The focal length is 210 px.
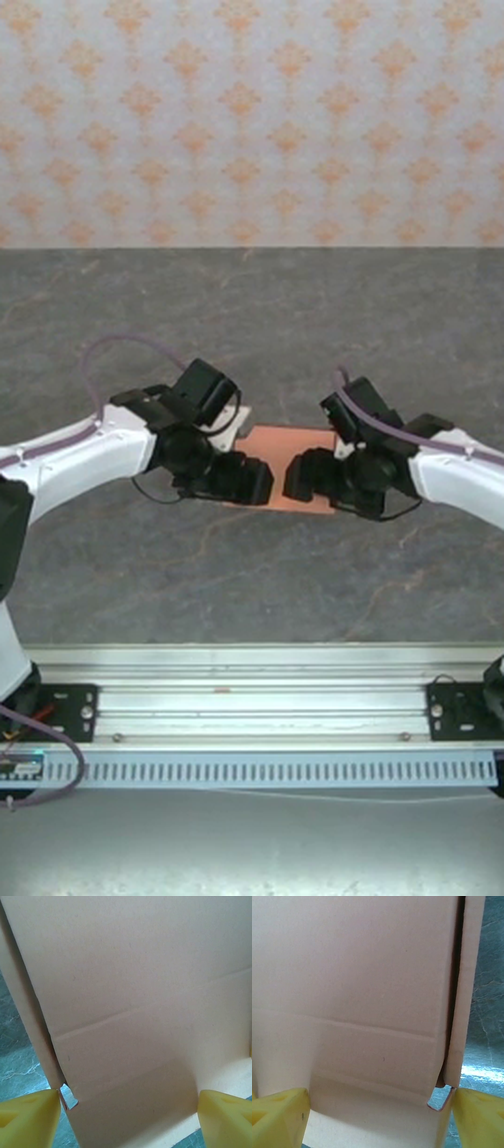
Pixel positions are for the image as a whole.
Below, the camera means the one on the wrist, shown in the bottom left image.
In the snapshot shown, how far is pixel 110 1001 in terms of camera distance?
72mm

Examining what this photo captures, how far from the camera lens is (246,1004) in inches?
3.83

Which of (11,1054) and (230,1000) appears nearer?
(230,1000)

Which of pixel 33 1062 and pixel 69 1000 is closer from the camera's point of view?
pixel 69 1000

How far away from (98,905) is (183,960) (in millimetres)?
37

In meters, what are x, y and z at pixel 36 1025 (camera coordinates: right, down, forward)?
(-0.032, 0.001, 0.072)

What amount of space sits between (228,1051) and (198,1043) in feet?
0.067

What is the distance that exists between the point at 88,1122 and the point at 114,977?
0.056m

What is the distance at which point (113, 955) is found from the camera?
0.227ft

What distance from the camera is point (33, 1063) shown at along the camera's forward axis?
12.4cm

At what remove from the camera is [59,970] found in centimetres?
6.4

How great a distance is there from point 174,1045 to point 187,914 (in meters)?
0.051

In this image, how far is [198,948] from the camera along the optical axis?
0.267ft

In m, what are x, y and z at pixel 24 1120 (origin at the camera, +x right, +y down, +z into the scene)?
(-0.032, 0.031, 0.065)

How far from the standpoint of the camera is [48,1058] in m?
0.076

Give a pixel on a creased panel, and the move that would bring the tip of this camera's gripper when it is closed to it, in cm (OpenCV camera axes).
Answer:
(132,990), offset (0.2, -4.6, -1.9)

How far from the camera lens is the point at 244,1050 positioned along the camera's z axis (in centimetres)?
10.3

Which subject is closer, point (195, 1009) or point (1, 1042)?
point (195, 1009)
